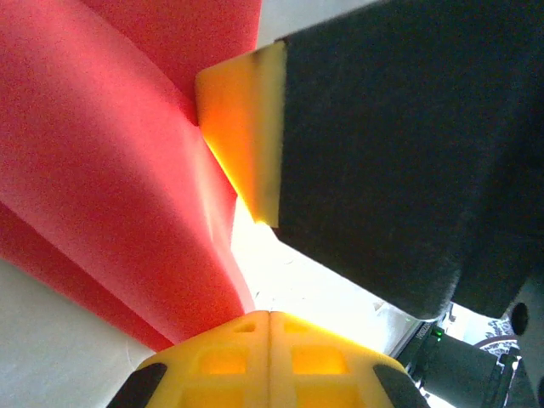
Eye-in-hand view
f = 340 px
Q1. I need the actual distance from the spot at column 279, row 25 to the spot at column 270, row 314, not the on-screen one.
[A] 0.02 m
[B] 0.08 m
[C] 0.04 m
A1. B

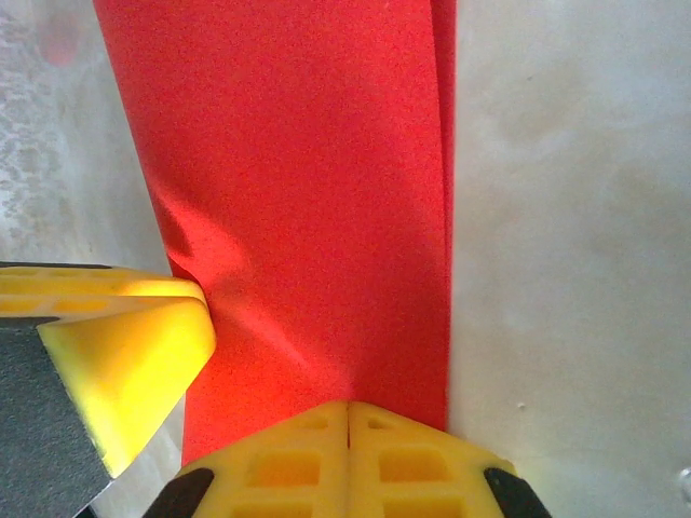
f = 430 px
Q2. I need the actual distance from the spot at column 192, row 62 to the spot at column 430, row 90, not the on-screen one.
[A] 0.05 m
[B] 0.03 m
[C] 0.02 m
[D] 0.07 m
A2. D

